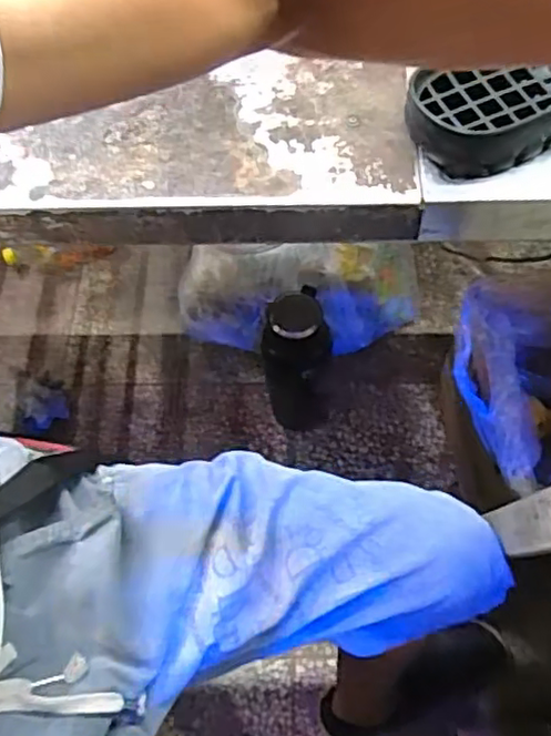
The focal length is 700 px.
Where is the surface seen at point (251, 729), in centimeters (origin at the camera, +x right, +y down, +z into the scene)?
(-3.1, 46.0, 99.2)

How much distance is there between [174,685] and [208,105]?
1.334ft

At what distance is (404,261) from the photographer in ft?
3.685

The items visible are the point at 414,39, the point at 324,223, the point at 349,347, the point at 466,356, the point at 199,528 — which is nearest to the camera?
the point at 414,39

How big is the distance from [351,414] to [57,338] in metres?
0.525

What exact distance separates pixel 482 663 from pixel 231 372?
55.0 cm

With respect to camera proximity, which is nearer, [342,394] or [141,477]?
[141,477]

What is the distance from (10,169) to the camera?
48.5cm

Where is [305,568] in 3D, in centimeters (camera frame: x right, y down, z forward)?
(2.3, 14.6, 55.4)

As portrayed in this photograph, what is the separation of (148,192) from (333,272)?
0.599 meters

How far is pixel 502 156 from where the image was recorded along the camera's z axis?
45.0cm

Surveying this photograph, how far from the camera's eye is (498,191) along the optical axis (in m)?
0.468

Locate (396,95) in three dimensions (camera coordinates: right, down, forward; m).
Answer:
(0.089, -0.202, 0.492)

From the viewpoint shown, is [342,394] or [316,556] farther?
[342,394]

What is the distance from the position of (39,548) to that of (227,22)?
38.4 cm

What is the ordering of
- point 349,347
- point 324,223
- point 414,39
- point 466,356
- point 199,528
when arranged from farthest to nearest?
point 349,347 → point 466,356 → point 199,528 → point 324,223 → point 414,39

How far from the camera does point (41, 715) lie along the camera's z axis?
0.484 meters

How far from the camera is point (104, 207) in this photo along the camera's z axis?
470 millimetres

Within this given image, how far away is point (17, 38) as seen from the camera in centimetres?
20.7

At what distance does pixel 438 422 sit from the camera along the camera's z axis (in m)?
1.138

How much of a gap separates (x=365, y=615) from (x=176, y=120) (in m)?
0.403

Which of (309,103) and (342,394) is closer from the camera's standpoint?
(309,103)

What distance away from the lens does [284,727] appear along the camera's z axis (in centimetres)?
99.3
